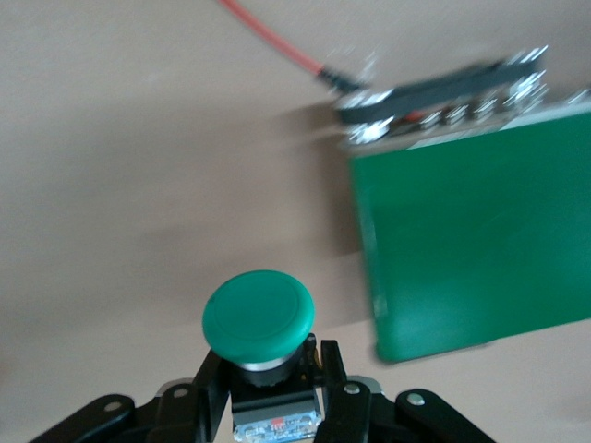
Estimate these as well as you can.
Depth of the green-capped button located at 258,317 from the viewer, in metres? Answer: 0.122 m
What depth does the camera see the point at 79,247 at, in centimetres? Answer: 25.9 cm
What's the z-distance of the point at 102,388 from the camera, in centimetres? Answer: 32.0 cm
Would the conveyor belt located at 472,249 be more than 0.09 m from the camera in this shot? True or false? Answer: True
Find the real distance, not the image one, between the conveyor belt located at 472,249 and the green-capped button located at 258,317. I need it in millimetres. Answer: 147 mm
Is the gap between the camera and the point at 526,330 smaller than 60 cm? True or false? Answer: True
